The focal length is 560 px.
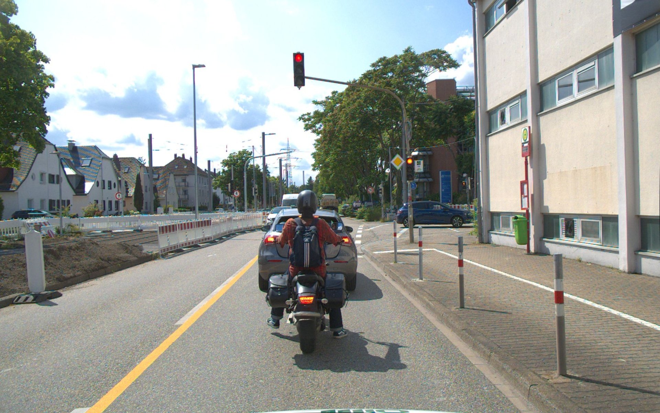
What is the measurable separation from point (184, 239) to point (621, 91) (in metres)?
16.2

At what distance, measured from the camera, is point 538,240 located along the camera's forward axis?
47.9 feet

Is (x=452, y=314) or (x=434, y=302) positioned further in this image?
(x=434, y=302)

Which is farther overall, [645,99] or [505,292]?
[645,99]

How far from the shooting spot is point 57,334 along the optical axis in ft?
22.7

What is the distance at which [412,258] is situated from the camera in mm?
14493

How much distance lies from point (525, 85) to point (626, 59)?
5143 millimetres

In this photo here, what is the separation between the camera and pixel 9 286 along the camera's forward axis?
1029cm

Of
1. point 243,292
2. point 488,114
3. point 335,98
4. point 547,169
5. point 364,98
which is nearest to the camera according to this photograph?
point 243,292

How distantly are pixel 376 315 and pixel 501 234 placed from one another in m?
10.9

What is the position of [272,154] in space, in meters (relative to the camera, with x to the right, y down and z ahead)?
(-5.19, -3.84, 46.06)

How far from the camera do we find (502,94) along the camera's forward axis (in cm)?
1728

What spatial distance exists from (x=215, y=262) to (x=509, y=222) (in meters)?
9.02

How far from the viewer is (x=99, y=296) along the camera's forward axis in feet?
33.7

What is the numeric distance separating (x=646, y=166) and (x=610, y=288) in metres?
2.64

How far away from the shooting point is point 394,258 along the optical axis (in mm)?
14897

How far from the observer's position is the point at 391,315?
25.5ft

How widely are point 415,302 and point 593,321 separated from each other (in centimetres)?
295

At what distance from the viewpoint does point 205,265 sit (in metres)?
15.0

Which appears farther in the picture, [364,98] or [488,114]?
[364,98]

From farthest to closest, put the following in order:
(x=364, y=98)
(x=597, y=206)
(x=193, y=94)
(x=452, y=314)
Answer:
(x=364, y=98) > (x=193, y=94) > (x=597, y=206) > (x=452, y=314)

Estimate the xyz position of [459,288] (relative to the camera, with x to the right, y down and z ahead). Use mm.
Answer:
(2081, 1369, 9309)

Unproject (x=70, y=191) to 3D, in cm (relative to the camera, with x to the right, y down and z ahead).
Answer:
(-3205, -128, 6714)
